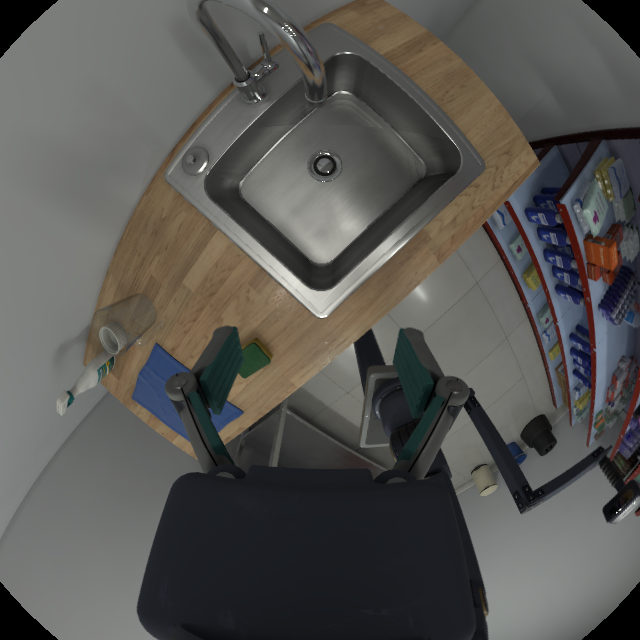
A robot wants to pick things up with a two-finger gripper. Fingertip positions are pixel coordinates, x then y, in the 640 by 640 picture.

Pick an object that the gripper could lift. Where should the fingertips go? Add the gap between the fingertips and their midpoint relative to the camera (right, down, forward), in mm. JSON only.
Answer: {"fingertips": [[244, 75], [268, 87]], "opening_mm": 64, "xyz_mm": [-120, -448, 304]}

